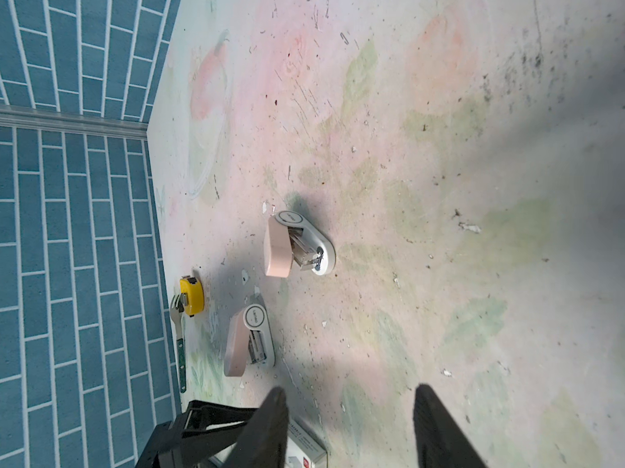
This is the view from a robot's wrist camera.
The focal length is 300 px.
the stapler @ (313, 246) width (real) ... 0.05 meters.
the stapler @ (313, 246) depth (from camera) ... 0.25 meters.
